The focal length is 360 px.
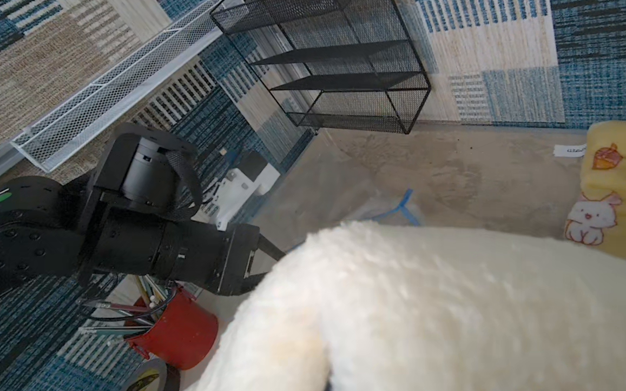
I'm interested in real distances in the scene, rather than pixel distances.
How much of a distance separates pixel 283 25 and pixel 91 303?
60.7 cm

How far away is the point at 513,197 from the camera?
54.6 centimetres

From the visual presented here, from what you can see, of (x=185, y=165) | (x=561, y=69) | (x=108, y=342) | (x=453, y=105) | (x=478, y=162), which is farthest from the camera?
(x=108, y=342)

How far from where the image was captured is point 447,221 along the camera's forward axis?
0.590 meters

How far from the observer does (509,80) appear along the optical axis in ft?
1.933

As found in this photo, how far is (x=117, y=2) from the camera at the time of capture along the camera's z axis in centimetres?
70.6

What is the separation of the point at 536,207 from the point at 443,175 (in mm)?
175

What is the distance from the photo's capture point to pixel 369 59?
745 millimetres

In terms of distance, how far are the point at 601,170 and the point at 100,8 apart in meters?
0.869

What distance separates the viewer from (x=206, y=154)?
871mm

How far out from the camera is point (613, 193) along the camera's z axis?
42.7 cm

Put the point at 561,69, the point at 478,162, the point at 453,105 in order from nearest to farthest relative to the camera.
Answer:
the point at 561,69 < the point at 478,162 < the point at 453,105

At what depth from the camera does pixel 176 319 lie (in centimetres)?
65.6

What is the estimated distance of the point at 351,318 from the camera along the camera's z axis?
0.263 ft

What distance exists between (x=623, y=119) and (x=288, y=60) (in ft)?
2.003

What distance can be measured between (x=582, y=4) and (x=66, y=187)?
648mm

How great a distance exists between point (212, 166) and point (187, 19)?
11.94 inches

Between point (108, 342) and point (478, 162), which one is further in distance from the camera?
point (108, 342)

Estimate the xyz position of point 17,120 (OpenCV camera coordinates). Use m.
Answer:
(-0.466, -0.119, 0.655)

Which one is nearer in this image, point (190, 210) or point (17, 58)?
point (190, 210)

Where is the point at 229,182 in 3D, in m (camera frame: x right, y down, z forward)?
(-0.090, -0.017, 0.434)

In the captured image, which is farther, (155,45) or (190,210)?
(155,45)

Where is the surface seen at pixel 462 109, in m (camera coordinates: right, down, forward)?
(0.312, -0.166, 0.704)
